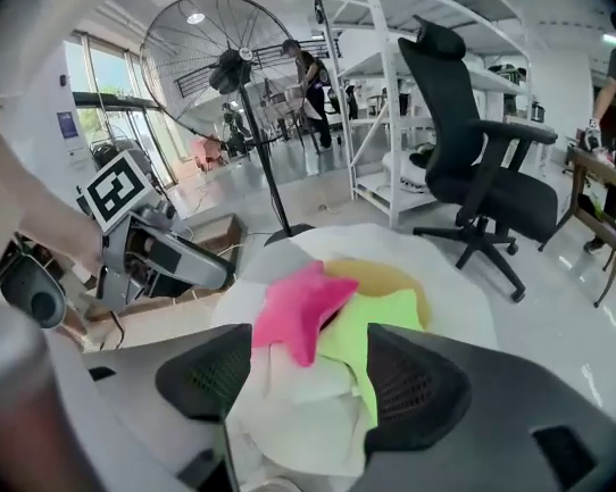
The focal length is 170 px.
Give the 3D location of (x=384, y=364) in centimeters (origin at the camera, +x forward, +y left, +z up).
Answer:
(6.9, -3.6, -5.6)

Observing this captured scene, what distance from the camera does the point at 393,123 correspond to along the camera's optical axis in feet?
2.21

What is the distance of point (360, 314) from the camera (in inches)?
16.07

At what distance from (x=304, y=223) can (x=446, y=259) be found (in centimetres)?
105.0

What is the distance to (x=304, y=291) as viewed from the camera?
1.459 feet

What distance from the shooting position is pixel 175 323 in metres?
0.82

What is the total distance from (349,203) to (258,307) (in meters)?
1.20

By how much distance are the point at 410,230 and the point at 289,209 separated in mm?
965

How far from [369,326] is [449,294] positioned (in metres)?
0.53

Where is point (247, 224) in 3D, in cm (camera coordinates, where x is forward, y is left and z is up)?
(142.4, 52.3, 18.4)

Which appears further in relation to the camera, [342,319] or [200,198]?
[200,198]

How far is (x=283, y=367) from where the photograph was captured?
0.37 m

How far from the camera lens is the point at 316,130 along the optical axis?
6.576 feet

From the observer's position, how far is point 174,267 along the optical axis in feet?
0.43

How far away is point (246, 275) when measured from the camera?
2.343 feet

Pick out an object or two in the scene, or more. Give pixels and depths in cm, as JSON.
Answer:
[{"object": "pink star", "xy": [297, 306], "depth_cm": 42.3}]

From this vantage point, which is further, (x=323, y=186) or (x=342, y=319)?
(x=323, y=186)

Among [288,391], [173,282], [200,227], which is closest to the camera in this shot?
[173,282]
